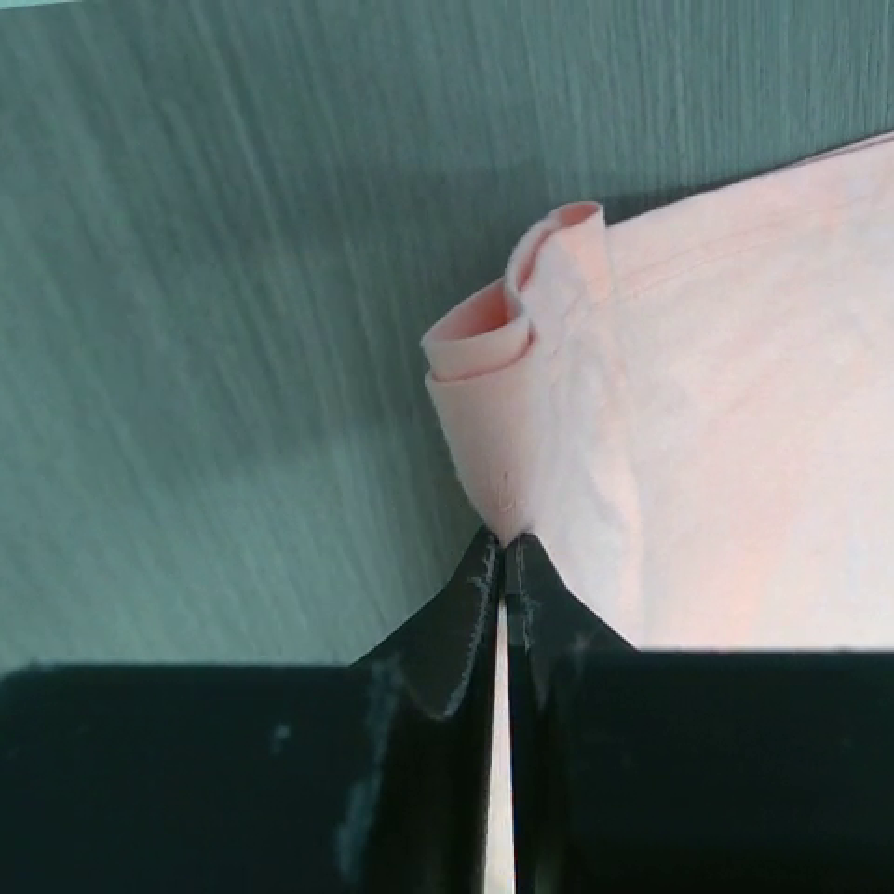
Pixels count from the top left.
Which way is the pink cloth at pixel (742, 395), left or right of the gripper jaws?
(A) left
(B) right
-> (B)
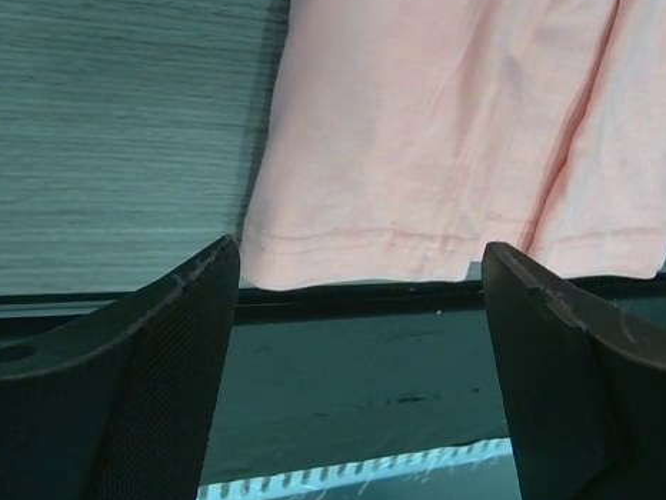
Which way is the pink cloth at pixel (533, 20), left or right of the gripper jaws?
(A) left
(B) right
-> (B)
